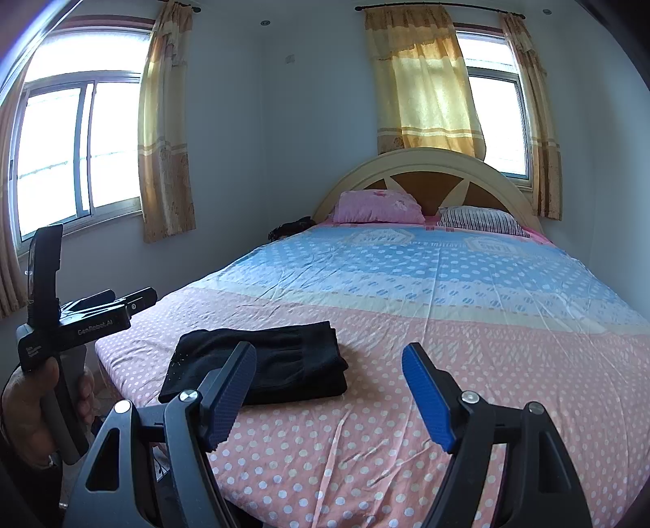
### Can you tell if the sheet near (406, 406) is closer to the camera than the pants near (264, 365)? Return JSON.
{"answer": true}

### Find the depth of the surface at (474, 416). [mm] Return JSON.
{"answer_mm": 63}

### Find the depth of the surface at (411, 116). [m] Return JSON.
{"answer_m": 1.566}

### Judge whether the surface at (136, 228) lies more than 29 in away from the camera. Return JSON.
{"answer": true}

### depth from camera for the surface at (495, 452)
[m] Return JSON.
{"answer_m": 0.185}

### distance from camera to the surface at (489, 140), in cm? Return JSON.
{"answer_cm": 146.7}

